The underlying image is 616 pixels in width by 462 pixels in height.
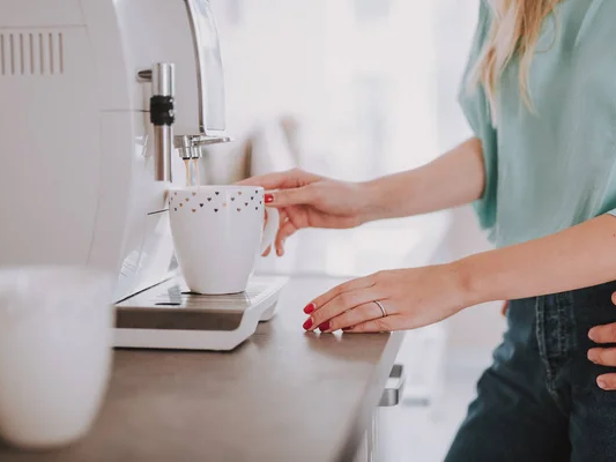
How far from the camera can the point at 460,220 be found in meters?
2.79

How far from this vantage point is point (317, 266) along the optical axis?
2.81m

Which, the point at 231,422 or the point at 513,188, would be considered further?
the point at 513,188

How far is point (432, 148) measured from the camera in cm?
269

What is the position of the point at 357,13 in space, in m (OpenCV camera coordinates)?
(0.17, -0.73, 2.68)

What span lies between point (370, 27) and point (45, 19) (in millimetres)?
1943

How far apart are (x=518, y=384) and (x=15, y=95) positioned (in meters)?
0.76

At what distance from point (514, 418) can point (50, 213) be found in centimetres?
68

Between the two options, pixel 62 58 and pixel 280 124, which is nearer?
pixel 62 58

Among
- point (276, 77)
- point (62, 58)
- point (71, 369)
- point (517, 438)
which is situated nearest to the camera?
point (71, 369)

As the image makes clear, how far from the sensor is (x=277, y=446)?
1.69 feet

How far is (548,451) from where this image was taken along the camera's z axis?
108 centimetres

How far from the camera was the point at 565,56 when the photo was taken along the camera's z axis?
103 centimetres

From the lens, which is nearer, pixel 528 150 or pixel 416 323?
pixel 416 323

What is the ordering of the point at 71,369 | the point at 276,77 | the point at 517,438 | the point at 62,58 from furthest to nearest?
the point at 276,77
the point at 517,438
the point at 62,58
the point at 71,369

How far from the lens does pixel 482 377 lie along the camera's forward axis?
1.20m

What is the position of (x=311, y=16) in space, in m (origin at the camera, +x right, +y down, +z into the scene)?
(0.01, -0.72, 2.67)

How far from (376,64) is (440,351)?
103 cm

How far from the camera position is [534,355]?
3.58 feet

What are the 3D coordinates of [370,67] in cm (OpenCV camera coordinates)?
(21, -56, 270)

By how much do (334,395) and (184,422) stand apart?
13cm

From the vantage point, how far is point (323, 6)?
2.66m

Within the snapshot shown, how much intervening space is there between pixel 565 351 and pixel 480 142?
40 cm
